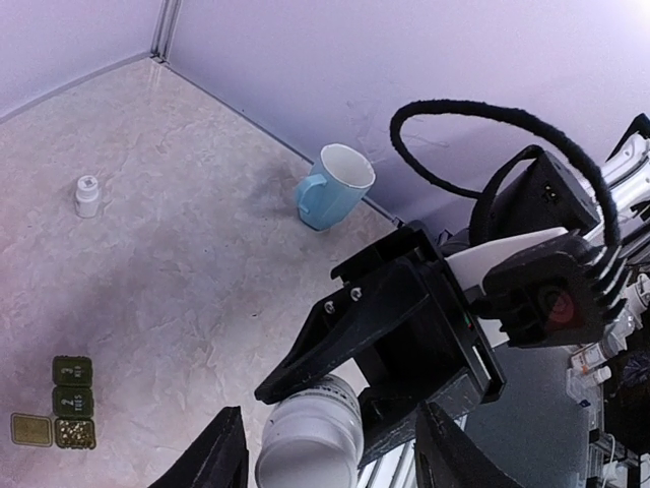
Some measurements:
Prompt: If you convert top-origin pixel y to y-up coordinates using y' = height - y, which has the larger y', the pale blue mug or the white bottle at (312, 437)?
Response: The pale blue mug

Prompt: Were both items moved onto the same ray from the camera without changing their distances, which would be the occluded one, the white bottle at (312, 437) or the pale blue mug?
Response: The pale blue mug

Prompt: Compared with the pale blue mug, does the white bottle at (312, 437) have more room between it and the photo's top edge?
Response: Yes

